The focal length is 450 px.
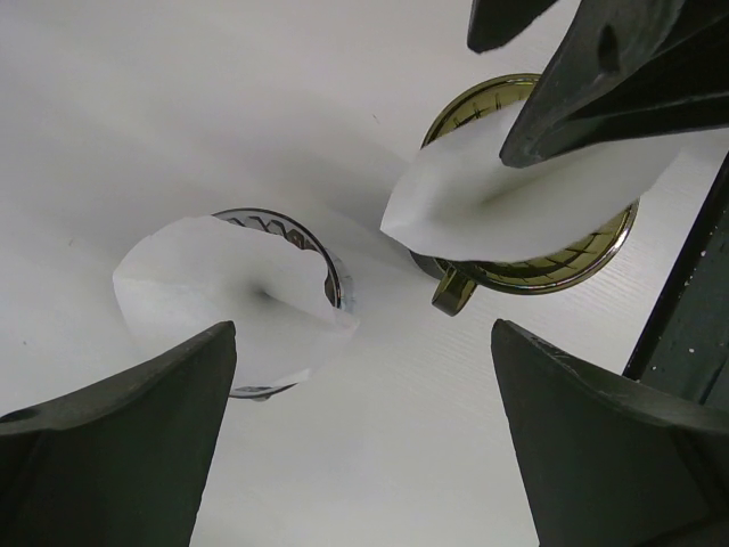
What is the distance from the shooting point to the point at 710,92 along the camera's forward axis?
10.1 cm

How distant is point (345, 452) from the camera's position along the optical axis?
1.354 feet

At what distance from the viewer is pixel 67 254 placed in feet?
1.396

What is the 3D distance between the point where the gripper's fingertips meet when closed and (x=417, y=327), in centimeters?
27.2

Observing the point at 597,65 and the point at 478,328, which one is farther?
the point at 478,328

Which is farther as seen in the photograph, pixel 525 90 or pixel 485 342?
pixel 485 342

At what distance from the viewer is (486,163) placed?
192 mm

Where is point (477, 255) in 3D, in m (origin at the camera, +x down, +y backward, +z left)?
(-0.009, -0.194, -0.048)

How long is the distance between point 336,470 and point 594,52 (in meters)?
0.401

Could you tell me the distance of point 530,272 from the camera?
220 mm

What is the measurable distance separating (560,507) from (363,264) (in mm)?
331

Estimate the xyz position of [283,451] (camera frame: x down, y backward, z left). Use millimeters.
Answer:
(163, -414, 80)

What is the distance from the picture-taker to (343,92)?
425mm

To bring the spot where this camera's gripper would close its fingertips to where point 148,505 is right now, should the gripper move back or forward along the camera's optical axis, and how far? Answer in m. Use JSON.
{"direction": "back", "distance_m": 0.059}

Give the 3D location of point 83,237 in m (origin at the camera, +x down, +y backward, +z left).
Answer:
(-0.038, -0.426, 0.275)

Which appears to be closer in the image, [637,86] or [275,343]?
[637,86]

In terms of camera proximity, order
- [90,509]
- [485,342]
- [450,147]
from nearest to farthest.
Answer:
1. [90,509]
2. [450,147]
3. [485,342]

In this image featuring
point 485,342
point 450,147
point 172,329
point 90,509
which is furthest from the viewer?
point 485,342

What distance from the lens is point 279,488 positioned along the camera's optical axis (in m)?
0.413

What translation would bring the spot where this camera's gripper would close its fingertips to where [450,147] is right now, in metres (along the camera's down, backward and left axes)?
(-0.075, -0.048, -0.038)

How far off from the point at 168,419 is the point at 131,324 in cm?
16.0

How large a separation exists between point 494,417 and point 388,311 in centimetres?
13.9

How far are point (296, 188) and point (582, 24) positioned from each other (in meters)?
0.353

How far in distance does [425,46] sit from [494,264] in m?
0.298

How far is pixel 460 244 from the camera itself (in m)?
0.195

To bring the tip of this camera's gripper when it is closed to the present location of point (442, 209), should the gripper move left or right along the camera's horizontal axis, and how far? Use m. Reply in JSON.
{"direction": "right", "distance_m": 0.035}

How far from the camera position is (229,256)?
10.39 inches
